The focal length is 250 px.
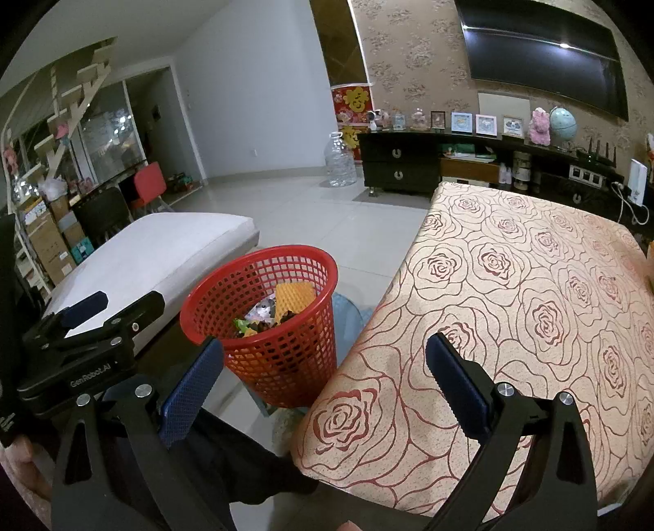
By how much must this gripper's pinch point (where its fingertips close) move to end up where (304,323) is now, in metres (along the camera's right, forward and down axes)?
(-0.021, 0.114, 0.017)

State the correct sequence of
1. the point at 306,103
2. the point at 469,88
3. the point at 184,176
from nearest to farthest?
the point at 469,88 < the point at 306,103 < the point at 184,176

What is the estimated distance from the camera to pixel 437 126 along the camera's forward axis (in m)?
1.163

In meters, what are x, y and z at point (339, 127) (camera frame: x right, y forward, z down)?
(0.120, 1.834, -1.157)

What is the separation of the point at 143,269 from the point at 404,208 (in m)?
1.342

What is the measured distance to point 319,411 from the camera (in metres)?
0.223

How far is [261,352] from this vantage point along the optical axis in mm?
235

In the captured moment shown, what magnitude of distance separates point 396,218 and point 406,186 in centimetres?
27.2

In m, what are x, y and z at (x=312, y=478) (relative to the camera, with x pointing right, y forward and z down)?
(-0.011, 0.167, 0.186)

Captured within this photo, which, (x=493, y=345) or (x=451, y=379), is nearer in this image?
(x=451, y=379)

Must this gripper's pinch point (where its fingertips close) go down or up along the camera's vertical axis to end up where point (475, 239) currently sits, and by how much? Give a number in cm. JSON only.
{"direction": "up", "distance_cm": 9.0}

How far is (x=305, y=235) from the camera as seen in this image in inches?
54.38

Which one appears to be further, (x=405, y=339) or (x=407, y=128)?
(x=407, y=128)

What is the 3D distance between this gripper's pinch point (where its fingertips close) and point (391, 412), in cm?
14.3

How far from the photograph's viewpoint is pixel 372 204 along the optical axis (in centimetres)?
152.7

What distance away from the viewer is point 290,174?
2.445 metres

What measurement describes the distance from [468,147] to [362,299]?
1075 mm

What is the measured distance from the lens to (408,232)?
1.205 metres

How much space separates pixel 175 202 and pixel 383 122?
2967 mm

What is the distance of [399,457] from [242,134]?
300.3 centimetres

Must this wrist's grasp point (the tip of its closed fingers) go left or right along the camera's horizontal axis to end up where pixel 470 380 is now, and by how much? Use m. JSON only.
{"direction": "right", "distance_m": 0.050}

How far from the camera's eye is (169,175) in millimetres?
3754

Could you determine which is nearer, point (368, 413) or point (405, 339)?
point (368, 413)

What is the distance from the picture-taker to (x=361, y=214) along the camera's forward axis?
4.785 ft

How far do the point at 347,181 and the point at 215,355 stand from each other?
196.4 cm

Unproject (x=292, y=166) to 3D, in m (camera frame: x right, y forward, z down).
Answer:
(-0.321, 2.388, -1.030)

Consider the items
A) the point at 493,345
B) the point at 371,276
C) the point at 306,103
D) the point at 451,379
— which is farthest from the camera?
the point at 306,103
